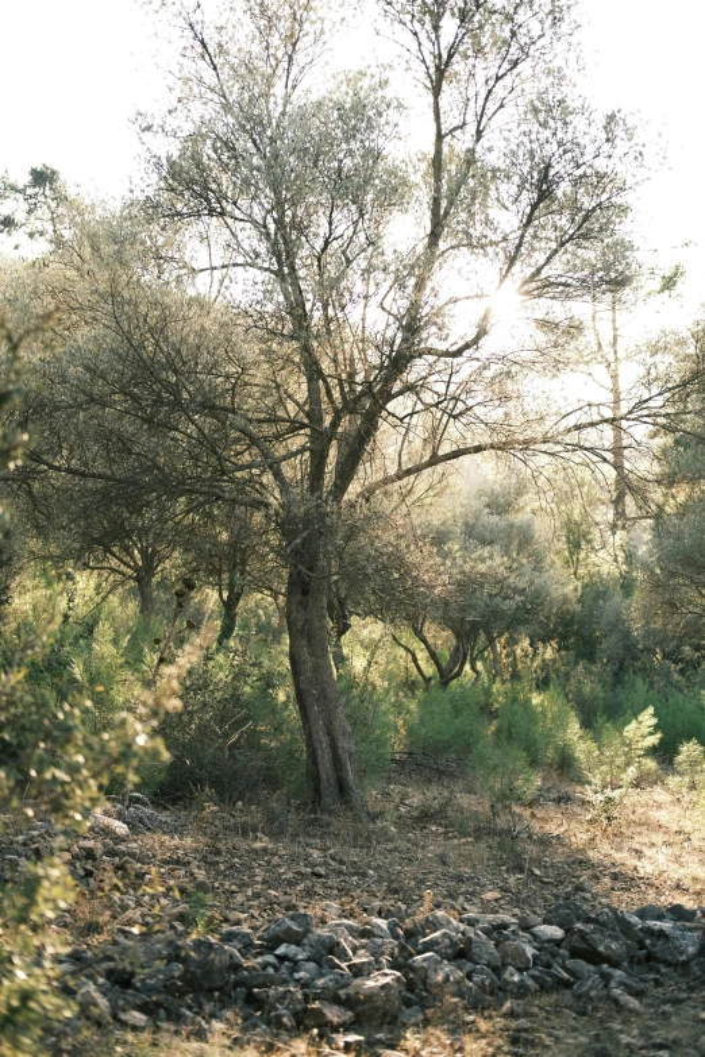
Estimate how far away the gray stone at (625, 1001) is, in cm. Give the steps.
Edge pixels: (608, 990), (641, 1012)
Actual span ~ 20.9 cm
Span in pixels = sqrt((641 - 608)**2 + (1012 - 990)**2) = 40 px
Focal length ~ 1100 px
Distance = focal length * actual span / span in pixels = 1100 * 20.9 / 40 = 574.8 cm
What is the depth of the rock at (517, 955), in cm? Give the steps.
Edge pixels: (498, 951), (536, 951)
Actual span ~ 22.1 cm
Span in pixels = 536 - 498 = 38 px
Distance = focal length * actual span / span in pixels = 1100 * 22.1 / 38 = 639.7 cm
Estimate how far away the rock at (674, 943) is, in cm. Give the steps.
Edge pixels: (642, 939), (701, 939)
Actual span ~ 35.6 cm
Span in pixels = 701 - 642 = 59 px
Distance = focal length * actual span / span in pixels = 1100 * 35.6 / 59 = 663.7 cm
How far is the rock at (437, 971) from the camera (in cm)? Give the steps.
Edge pixels: (409, 974), (464, 974)
Actual span ~ 29.0 cm
Span in pixels = 464 - 409 = 55 px
Distance = focal length * actual span / span in pixels = 1100 * 29.0 / 55 = 580.0 cm
